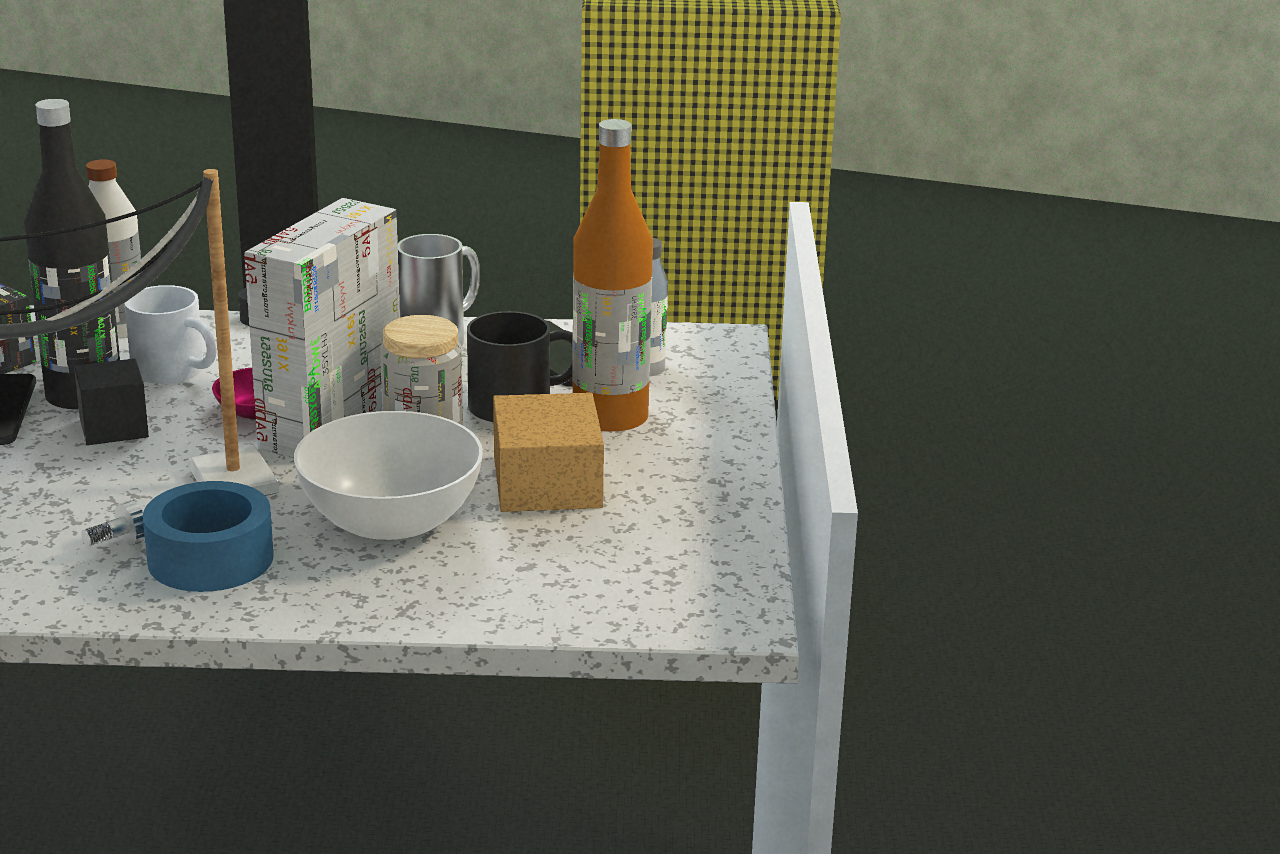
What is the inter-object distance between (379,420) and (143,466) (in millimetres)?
233

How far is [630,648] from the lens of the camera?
1.696m

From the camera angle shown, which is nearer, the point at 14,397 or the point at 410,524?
the point at 410,524

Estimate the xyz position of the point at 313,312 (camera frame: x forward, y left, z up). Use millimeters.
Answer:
(1910, 299, 105)

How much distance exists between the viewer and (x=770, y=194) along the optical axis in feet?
11.929

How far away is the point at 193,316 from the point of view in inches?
82.77

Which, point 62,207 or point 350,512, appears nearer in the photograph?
point 350,512

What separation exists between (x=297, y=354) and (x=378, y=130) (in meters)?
3.271

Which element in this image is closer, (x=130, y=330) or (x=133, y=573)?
(x=133, y=573)

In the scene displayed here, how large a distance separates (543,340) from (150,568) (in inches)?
18.03

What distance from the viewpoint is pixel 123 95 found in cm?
530.2

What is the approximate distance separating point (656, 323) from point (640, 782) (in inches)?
34.72

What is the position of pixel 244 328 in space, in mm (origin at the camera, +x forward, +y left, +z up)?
(2234, 424, 106)

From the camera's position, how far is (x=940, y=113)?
15.753ft

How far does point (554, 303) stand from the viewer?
165.16 inches

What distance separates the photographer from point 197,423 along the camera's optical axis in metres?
2.034

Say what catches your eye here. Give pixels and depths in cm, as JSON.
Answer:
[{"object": "jar", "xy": [422, 367], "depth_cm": 194.7}, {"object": "bolt", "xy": [118, 526], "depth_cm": 180.6}]

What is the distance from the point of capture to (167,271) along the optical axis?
4.297 metres
